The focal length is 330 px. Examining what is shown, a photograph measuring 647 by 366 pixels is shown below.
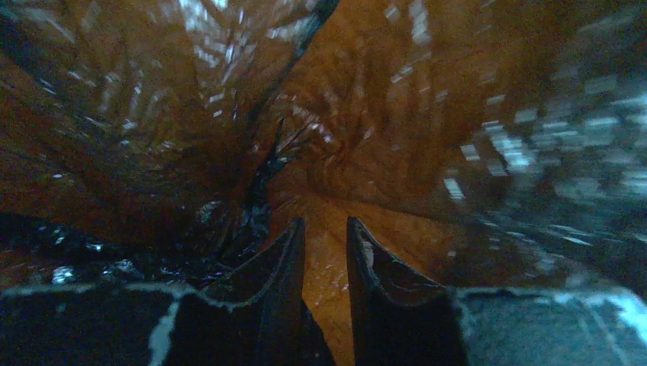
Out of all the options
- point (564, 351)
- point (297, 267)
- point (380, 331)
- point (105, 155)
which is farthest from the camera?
point (105, 155)

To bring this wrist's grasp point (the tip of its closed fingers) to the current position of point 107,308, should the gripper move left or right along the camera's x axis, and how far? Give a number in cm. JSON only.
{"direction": "left", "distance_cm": 2.0}

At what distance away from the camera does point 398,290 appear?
2.87 inches

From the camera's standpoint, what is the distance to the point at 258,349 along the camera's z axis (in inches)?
2.19

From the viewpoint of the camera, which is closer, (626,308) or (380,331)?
(626,308)

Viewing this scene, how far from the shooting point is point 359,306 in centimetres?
8.8

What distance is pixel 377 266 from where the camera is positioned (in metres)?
0.090

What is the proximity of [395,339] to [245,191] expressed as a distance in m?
0.131

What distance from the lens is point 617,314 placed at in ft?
0.104

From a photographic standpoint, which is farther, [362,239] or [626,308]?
[362,239]

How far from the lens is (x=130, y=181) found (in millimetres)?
155

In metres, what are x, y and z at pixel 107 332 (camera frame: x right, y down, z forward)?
(-0.021, 0.014, 0.031)

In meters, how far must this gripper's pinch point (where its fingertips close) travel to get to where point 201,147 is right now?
0.073

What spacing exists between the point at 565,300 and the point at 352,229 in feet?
0.322

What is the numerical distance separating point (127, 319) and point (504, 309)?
0.037 metres

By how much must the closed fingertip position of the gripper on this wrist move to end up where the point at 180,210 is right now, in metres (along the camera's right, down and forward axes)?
(-0.071, -0.006, 0.012)

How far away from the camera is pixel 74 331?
3.1 cm

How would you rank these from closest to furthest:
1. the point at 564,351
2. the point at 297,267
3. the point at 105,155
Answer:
the point at 564,351 < the point at 297,267 < the point at 105,155

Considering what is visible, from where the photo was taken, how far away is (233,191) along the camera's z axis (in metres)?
0.168

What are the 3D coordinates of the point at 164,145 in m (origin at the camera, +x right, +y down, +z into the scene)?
(-0.080, -0.019, 0.159)

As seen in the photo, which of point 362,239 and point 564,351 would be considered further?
point 362,239

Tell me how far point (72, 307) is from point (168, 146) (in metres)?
0.141

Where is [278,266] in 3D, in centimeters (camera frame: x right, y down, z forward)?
(-1.4, 2.3, 9.0)

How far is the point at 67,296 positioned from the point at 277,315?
4.3 centimetres

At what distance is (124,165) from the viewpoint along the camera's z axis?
0.154 meters
